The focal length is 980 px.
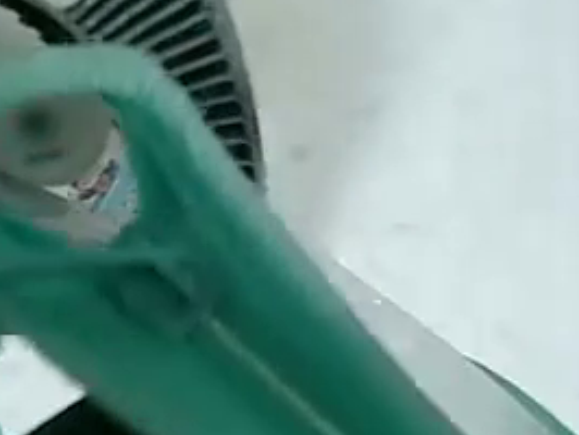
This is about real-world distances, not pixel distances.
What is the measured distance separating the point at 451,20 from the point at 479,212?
0.068 m

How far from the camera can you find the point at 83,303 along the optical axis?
0.115 metres

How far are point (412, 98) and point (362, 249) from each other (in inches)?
2.15

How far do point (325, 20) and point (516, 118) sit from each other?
0.085 metres

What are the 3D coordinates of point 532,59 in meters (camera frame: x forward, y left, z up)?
(0.359, -0.088, 0.057)

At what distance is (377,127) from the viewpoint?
331mm

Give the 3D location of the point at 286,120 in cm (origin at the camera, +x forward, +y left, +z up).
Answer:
(31.5, 0.1, 3.1)

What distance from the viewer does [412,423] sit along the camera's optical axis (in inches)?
4.73

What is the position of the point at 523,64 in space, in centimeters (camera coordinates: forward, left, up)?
(35.8, -8.5, 5.6)

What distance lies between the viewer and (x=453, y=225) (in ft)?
1.138

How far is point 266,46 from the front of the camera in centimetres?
31.1

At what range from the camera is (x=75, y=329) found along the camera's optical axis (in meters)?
0.115

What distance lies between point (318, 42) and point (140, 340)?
21.8cm

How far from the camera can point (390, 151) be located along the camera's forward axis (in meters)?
0.334

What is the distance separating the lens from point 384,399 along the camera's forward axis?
0.120 m

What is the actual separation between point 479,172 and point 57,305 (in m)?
0.256

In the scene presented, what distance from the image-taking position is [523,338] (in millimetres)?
363
